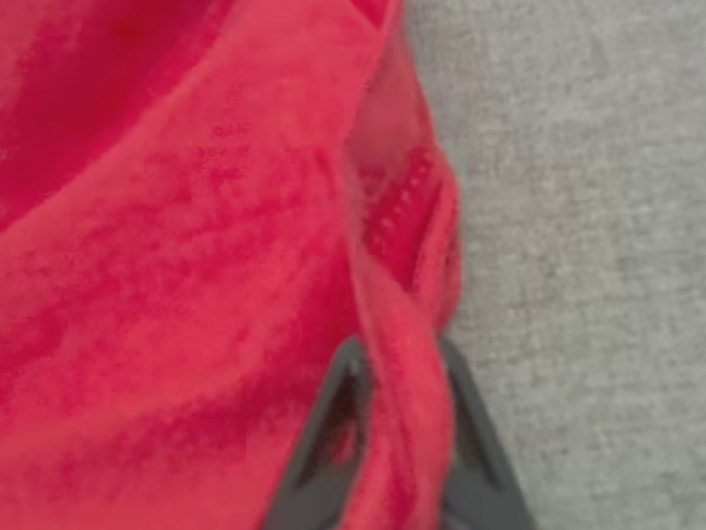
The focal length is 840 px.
Question: Tell me how far into the scene the spot at 535,137 sits, measured from the camera. Use millimeters. Answer in a sentence.
Answer: The spot at 535,137 lies at roughly 121 millimeters from the camera.

Question: What's the camera depth reading for the spot at 33,300? Use millimeters. Answer in a sentence.
Answer: The distance from the camera to the spot at 33,300 is 109 millimeters.

Question: Which is the closer of the two, the spot at 327,235 or the spot at 547,65? Answer in a sentence.
Answer: For the spot at 327,235 versus the spot at 547,65, closer to the camera is the spot at 327,235.

Question: What depth does the camera see the spot at 163,506 at? Use millimeters. Answer in a sentence.
Answer: In this image, the depth of the spot at 163,506 is roughly 93 millimeters.

